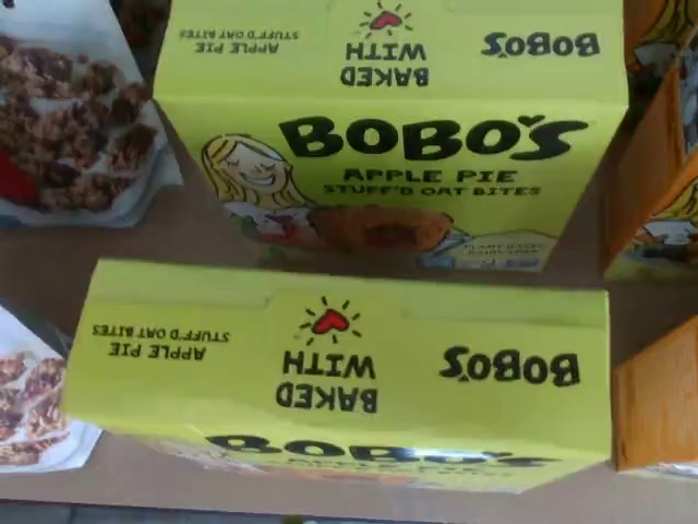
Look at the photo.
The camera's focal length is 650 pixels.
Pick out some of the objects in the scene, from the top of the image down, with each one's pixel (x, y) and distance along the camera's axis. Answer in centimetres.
yellow-green snack box: [446, 133]; 23.1 cm
white granola bag: [83, 139]; 31.7 cm
orange box: [651, 201]; 28.1 cm
yellow-green snack box: [389, 382]; 18.6 cm
orange box: [656, 402]; 27.1 cm
white granola bag: [35, 436]; 29.7 cm

